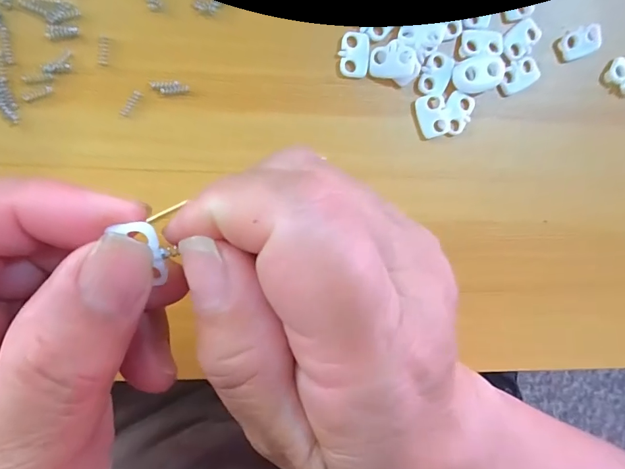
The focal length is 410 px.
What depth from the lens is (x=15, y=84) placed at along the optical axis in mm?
154

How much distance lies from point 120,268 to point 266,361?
0.04 metres

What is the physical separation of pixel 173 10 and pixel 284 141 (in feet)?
0.23

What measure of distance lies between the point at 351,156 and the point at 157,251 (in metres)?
0.12

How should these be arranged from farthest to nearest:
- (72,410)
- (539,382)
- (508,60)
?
(539,382) → (508,60) → (72,410)

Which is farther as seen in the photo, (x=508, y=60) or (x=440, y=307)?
(x=508, y=60)

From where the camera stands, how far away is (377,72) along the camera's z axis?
180mm

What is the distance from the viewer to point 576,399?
2.853 feet

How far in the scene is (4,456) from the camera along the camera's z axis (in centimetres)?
7.6

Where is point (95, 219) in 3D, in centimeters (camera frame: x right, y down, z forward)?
(-4.8, -0.3, 8.7)

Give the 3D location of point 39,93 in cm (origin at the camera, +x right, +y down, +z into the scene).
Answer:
(-11.0, -5.7, 15.6)

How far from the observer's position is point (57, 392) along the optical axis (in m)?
0.08

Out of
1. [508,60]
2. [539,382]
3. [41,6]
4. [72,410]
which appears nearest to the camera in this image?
[72,410]

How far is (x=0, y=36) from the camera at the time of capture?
0.15m

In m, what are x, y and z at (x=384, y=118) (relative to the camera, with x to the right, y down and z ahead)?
(0.031, -0.052, 0.186)

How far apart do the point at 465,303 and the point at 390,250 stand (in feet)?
0.43

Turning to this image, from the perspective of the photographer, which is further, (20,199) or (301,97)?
(301,97)

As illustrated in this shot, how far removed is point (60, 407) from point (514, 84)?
0.680 ft

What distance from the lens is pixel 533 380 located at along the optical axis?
33.29 inches

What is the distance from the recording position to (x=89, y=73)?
0.525 ft

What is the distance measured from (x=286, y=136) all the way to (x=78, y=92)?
0.286 ft

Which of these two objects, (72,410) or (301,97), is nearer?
(72,410)

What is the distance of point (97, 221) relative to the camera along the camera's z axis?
0.09 m
